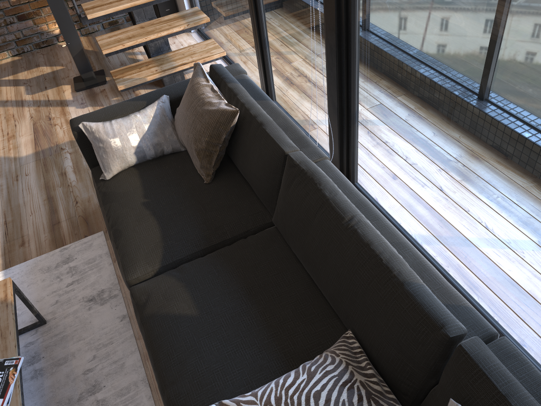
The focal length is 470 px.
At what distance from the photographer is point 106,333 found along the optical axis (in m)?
2.18

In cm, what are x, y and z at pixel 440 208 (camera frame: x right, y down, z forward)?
(72, -1, 198)

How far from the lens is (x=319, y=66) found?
8.19ft

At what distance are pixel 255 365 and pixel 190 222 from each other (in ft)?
2.56

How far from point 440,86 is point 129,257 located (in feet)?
4.68

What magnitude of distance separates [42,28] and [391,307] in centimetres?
458

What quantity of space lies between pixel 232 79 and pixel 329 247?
45.4 inches

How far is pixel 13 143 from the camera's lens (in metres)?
3.47

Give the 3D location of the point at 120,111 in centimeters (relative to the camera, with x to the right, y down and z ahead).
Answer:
(-79, -52, 247)

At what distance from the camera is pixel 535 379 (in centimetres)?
123

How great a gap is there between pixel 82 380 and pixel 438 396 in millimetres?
1489

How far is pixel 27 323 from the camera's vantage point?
2275 mm

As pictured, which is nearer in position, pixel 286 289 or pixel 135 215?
pixel 286 289

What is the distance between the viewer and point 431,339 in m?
1.28

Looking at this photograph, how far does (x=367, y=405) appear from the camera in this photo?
1314 millimetres

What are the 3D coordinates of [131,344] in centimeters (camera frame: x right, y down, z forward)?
(-63, 61, 212)

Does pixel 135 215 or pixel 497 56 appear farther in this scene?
pixel 135 215

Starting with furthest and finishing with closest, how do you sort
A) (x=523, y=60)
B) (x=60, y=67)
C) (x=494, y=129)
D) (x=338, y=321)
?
(x=60, y=67) → (x=338, y=321) → (x=494, y=129) → (x=523, y=60)

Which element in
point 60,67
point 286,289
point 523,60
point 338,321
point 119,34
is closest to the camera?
point 523,60

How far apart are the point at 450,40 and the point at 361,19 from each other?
1.75ft

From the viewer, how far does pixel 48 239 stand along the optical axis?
106 inches

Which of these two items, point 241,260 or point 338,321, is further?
point 241,260

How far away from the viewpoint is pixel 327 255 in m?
1.64
